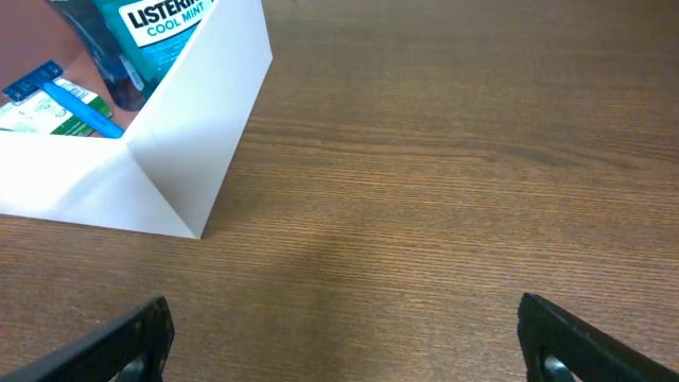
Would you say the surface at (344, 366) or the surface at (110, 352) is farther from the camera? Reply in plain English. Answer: Out of the surface at (344, 366) and the surface at (110, 352), the one further from the camera is the surface at (344, 366).
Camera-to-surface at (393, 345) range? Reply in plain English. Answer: From where the picture was taken, the surface at (393, 345) is about 18.1 centimetres away.
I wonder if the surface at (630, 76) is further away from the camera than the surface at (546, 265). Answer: yep
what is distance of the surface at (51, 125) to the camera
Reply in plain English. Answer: The picture puts the surface at (51, 125) at a depth of 24.4 centimetres.
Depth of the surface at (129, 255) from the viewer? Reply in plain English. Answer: In this image, the depth of the surface at (129, 255) is roughly 21.4 centimetres.
